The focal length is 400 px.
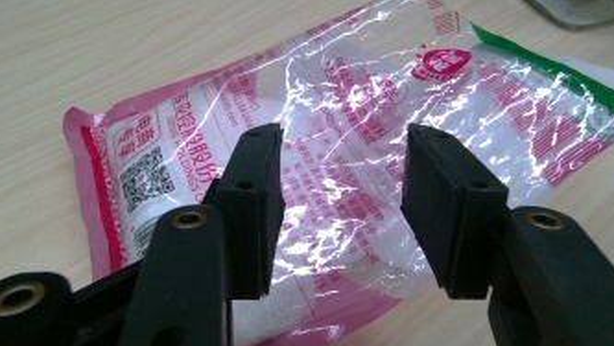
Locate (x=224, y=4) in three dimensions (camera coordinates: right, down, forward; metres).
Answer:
(-0.061, -0.125, 0.293)

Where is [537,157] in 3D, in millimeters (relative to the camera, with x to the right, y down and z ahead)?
(85, -6, 144)

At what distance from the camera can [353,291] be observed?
0.135 m

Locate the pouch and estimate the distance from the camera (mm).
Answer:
[369, 113], 171 mm

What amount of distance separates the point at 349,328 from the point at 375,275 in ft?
0.063

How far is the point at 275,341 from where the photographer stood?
0.437ft

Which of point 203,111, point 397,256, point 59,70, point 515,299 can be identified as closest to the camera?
point 515,299

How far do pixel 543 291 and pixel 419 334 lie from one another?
0.102 meters

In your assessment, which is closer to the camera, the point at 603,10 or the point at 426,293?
the point at 426,293

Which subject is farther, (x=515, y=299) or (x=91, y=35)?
(x=91, y=35)

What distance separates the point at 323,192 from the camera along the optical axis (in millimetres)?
155

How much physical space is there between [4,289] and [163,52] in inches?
9.01

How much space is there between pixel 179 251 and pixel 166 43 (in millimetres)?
236

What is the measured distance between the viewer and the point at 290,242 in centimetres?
14.4

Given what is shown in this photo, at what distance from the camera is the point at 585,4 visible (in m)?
0.274

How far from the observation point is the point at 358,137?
166 millimetres

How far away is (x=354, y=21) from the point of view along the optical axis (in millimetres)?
176

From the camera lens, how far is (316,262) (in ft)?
0.458
